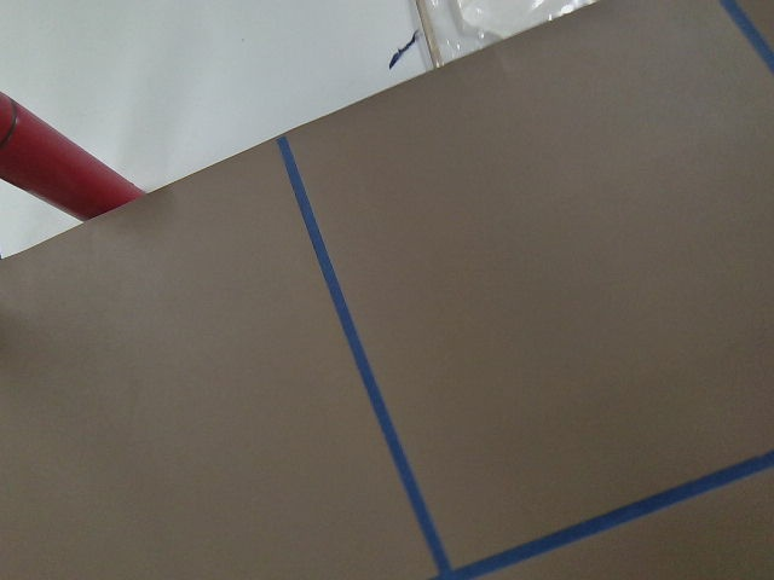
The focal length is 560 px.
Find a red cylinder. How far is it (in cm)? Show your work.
Pixel: (41, 162)
Opposite edges: (35, 195), (72, 142)
Size in pixels = sqrt((72 - 35)**2 + (195 - 142)**2) = 65 px
Real size ~ 5.8 cm
Depth = focal length * real size / size in pixels = 560 * 5.8 / 65 = 50.0 cm
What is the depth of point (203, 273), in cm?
50.0
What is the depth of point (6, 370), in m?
0.513
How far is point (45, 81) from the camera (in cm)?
71.9
